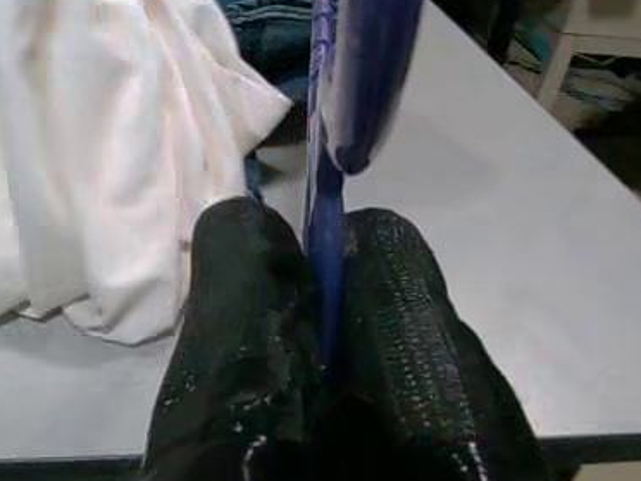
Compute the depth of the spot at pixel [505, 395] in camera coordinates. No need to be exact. The spot at pixel [505, 395] sits about 7 centimeters away.
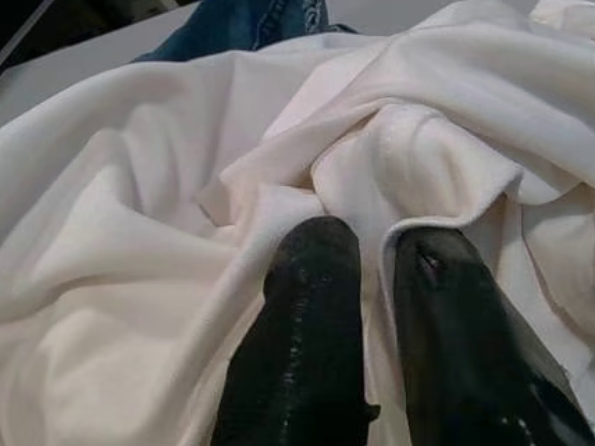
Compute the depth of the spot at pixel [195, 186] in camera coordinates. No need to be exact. The spot at pixel [195, 186] sits about 13 centimeters away.
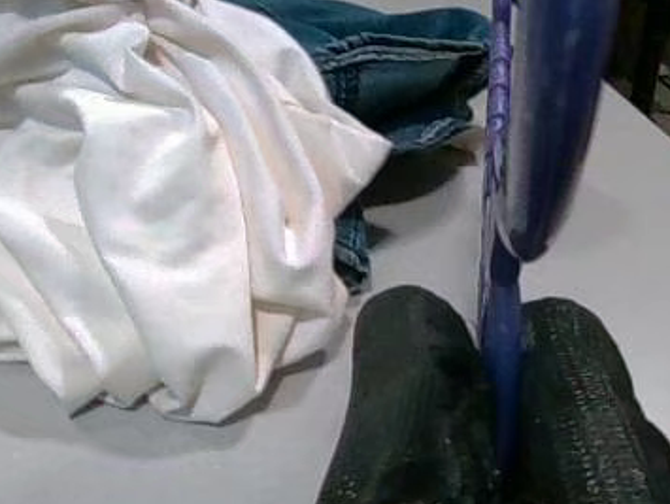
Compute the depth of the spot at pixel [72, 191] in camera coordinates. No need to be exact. The spot at pixel [72, 191] sits about 25 centimeters away.
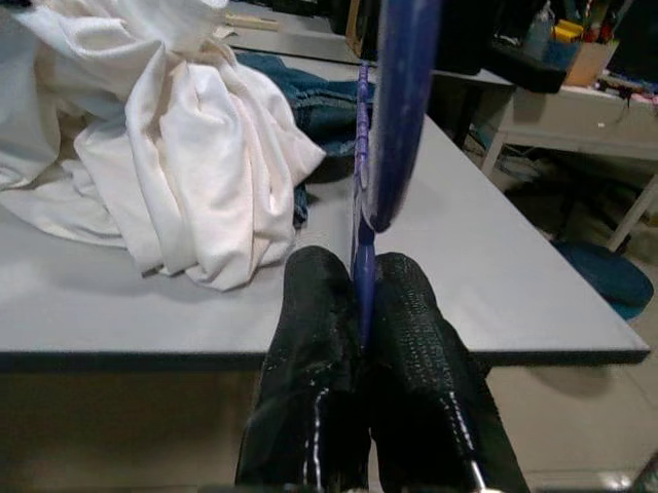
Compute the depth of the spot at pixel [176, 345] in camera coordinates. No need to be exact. The spot at pixel [176, 345] sits about 20 centimeters away.
